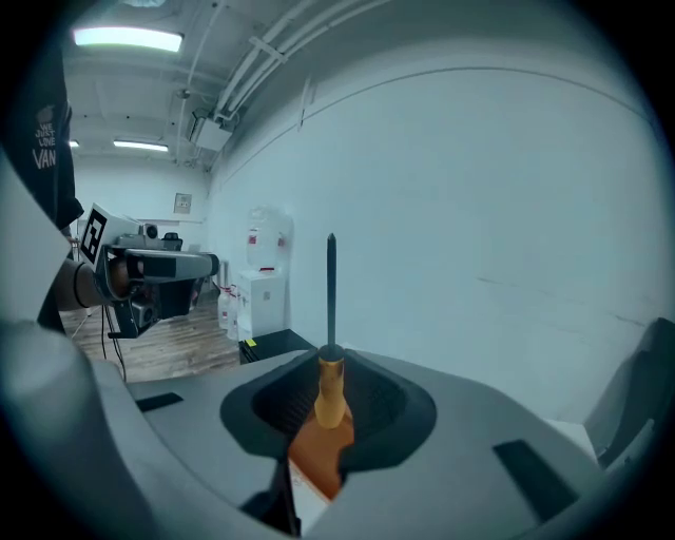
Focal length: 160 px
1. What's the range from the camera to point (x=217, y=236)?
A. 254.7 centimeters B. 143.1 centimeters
A.
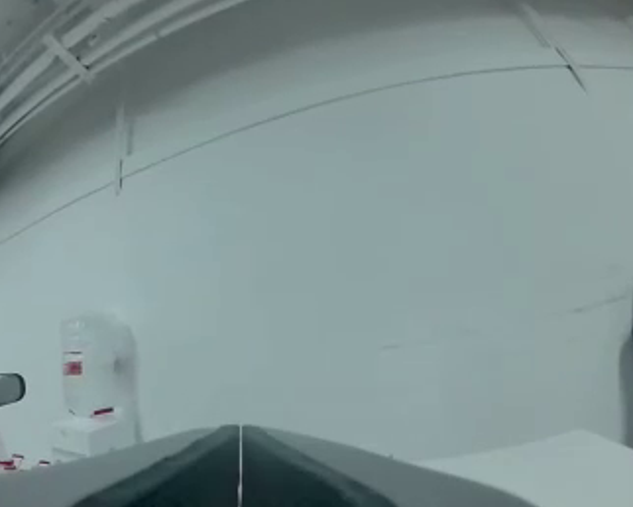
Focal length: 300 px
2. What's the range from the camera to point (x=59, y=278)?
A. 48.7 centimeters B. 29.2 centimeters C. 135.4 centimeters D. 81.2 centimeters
C.
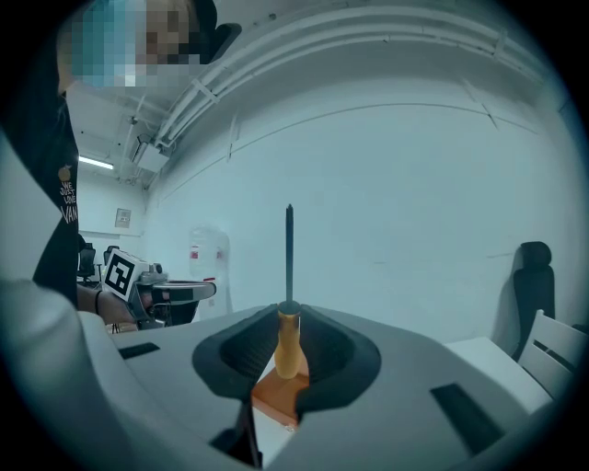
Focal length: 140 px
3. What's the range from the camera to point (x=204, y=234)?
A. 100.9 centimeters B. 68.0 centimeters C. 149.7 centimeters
A.
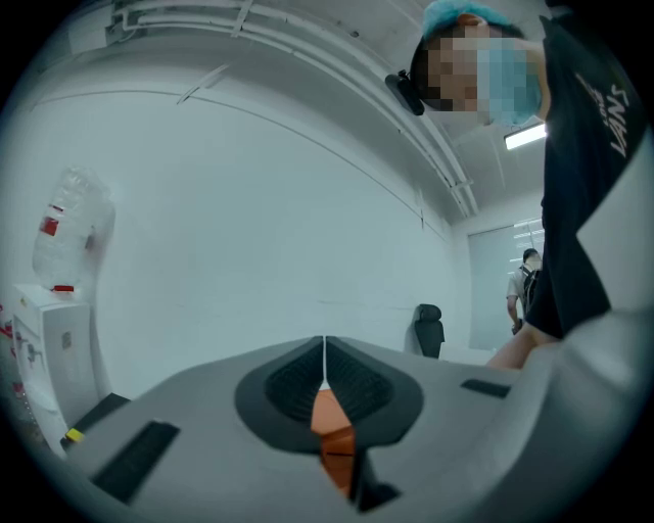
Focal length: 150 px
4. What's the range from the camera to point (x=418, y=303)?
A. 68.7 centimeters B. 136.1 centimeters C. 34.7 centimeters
B.
